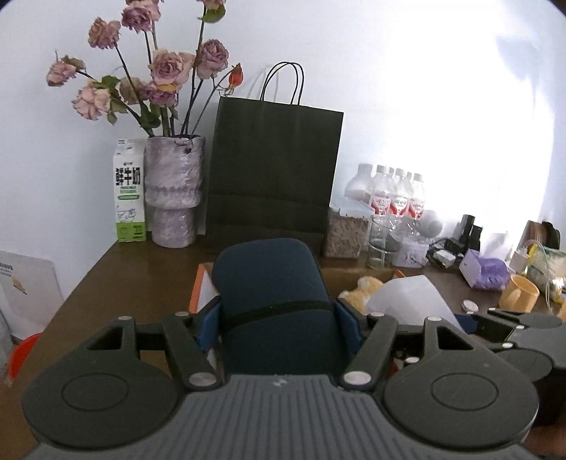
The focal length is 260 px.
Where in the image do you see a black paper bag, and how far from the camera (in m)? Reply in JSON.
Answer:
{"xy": [276, 170], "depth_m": 0.521}

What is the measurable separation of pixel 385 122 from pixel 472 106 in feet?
1.164

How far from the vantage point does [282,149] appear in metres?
0.508

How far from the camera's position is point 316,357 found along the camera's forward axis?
112 mm

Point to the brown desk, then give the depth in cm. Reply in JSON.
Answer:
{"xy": [117, 283], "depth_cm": 40.4}

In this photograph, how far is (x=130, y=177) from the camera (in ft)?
1.634

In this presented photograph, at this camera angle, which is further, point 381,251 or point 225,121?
point 381,251

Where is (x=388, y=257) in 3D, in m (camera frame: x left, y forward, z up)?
(-0.261, 0.600, -0.050)

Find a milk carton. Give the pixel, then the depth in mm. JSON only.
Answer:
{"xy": [129, 191], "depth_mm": 509}

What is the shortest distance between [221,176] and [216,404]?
1.646ft

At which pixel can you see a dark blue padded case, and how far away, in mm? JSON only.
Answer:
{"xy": [269, 280], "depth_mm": 146}

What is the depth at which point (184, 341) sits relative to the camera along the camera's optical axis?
0.256ft

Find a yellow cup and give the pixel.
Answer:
(520, 294)

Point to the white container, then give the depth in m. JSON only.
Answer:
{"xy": [407, 294], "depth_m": 0.183}

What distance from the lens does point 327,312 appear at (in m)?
0.130

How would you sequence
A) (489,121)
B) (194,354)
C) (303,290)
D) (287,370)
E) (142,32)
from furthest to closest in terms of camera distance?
(489,121) > (142,32) > (303,290) > (287,370) > (194,354)

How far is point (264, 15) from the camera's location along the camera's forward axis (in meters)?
0.466

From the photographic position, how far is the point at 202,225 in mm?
613

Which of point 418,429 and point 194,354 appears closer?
point 418,429

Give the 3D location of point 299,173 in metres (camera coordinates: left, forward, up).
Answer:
(-0.039, 0.525, 0.129)

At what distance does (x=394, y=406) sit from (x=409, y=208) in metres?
0.703

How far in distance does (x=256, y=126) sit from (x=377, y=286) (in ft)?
1.213

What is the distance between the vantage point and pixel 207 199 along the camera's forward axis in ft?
1.728
